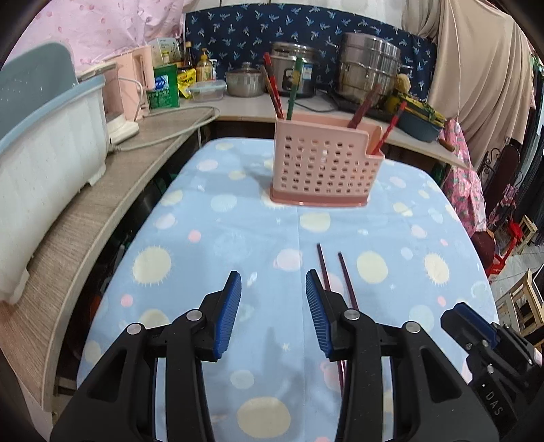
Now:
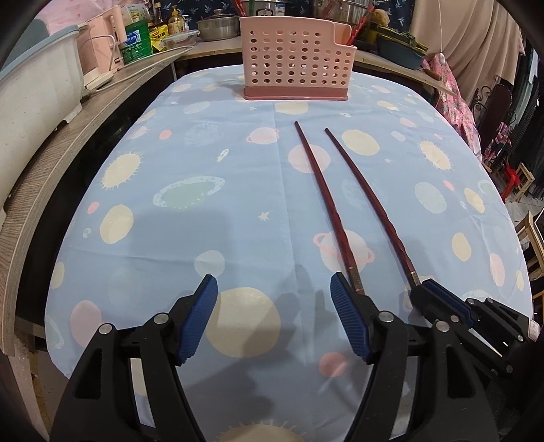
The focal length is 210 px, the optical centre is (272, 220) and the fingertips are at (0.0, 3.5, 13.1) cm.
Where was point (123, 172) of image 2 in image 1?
[154, 270]
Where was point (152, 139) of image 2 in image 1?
[181, 236]
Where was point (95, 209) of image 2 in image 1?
[129, 304]
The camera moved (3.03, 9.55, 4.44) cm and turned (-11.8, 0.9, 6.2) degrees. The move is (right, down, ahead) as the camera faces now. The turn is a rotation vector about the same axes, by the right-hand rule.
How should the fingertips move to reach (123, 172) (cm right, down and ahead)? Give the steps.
Same point in image 1: (154, 270)
Lens distortion: too large to triangulate
Depth ~ 21.3 cm
Right of the camera ~ -19.1 cm
Down from the camera ~ -6.1 cm
From the fingertips = (right, down, depth) - fingertips = (-19.1, -6.1, 21.3) - (0.0, 3.5, 13.1) = (-19.1, -9.6, 8.2) cm
Between the fingers? no
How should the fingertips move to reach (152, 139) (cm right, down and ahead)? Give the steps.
Same point in image 1: (181, 236)
Lens distortion: too large to triangulate
Depth ~ 24.8 cm
Right of the camera ~ -17.2 cm
Down from the camera ~ -11.6 cm
From the fingertips = (right, down, depth) - fingertips = (-17.2, -11.6, 24.8) - (0.0, 3.5, 13.1) = (-17.2, -15.1, 11.7) cm
Between the fingers? no
